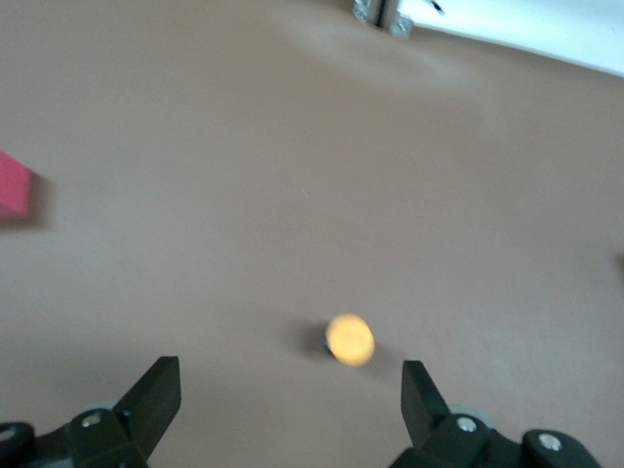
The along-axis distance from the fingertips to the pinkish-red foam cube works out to 10 in.
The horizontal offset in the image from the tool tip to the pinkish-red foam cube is 13 in left.
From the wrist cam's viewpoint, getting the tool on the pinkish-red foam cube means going up.
